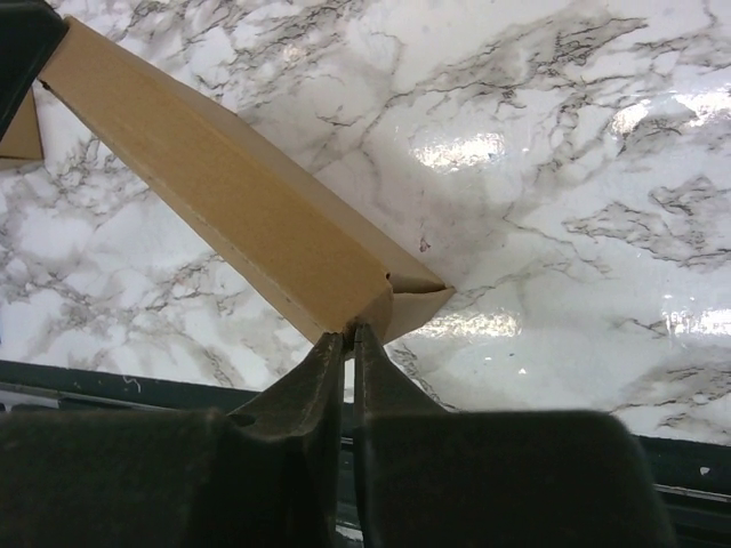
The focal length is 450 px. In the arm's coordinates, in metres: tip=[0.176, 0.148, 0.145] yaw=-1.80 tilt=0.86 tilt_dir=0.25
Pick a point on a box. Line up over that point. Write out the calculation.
Box: pixel (318, 262)
Going straight down, the gripper lands at: (400, 311)
Offset right in the picture ≈ -0.015 m
Offset up in the picture ≈ 0.023 m
Picture right, in the arm's axes = (cos(yaw), sin(yaw)) = (cos(-1.80), sin(-1.80)) = (-0.227, -0.974)
Picture up, in the arm's axes = (-sin(yaw), cos(yaw)) = (0.974, -0.227)
Move = offset right × picture right + offset up × picture up = -0.015 × (-0.227, -0.974) + 0.023 × (0.974, -0.227) = (0.026, 0.009) m
Target = tip + move = (0.176, 0.148) + (0.026, 0.009) = (0.202, 0.157) m
Distance to move = √(0.026² + 0.009²) = 0.028 m
Lined up before the move (within 0.02 m)? 0.028 ≥ 0.02, so no
